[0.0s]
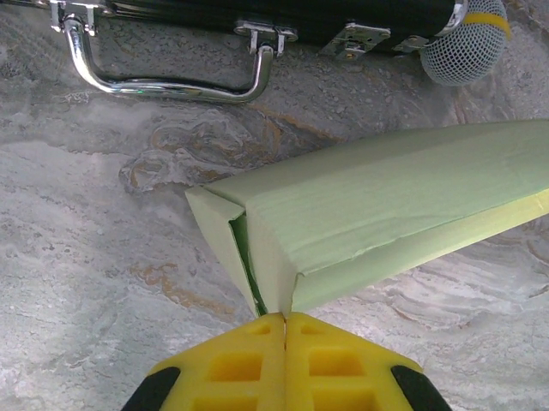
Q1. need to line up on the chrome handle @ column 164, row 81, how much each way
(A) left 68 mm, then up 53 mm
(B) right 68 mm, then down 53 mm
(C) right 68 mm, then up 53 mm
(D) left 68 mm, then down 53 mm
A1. (A)

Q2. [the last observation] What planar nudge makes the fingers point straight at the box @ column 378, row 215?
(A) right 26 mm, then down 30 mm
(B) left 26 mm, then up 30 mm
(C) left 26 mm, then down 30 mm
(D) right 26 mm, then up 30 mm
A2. (D)

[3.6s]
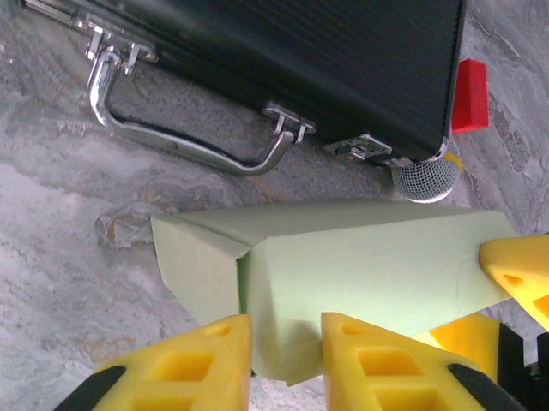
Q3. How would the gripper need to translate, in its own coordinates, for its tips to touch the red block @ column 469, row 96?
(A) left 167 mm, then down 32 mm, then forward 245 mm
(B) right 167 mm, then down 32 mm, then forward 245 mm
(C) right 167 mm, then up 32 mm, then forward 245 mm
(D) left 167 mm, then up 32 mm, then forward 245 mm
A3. (C)

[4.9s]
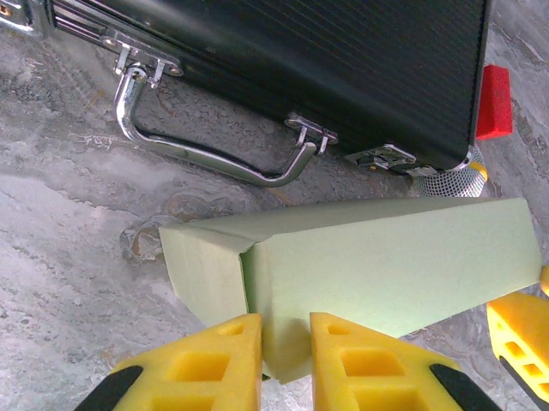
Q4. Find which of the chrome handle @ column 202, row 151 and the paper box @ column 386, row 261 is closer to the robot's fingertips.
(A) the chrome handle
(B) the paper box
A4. (B)

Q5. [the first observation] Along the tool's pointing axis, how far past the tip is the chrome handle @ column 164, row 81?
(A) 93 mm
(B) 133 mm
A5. (B)

